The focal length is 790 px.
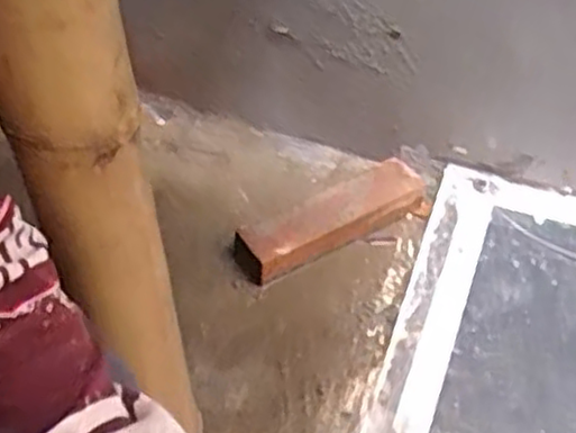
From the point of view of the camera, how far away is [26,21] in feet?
1.245

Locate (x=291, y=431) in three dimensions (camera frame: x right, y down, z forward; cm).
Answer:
(0.3, 20.3, 74.6)

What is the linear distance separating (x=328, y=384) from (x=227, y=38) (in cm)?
45.5

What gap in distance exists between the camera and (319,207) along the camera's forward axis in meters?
0.890

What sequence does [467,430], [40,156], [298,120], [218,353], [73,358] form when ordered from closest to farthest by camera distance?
1. [73,358]
2. [40,156]
3. [467,430]
4. [218,353]
5. [298,120]

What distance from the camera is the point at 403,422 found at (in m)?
0.711

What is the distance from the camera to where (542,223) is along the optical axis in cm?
91.8

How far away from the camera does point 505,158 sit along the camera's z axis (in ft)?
3.074

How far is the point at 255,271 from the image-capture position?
2.863 ft

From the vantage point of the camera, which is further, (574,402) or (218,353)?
(218,353)

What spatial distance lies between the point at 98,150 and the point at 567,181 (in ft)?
2.156

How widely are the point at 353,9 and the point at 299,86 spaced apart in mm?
136

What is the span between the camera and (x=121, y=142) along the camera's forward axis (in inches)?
17.74

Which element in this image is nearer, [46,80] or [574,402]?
[46,80]

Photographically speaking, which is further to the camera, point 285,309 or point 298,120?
point 298,120

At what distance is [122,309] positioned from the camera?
0.547 meters

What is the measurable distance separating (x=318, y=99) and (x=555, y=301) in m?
0.375

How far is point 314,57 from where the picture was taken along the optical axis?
37.19 inches

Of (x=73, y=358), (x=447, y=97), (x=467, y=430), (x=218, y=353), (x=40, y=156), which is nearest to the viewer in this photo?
(x=73, y=358)

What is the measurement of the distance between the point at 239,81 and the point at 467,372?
0.476m

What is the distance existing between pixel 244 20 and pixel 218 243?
10.95 inches

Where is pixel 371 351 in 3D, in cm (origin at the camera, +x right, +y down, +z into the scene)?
(8.6, 13.9, 80.9)

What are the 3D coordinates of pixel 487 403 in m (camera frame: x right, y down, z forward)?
(0.188, 0.175, 0.732)
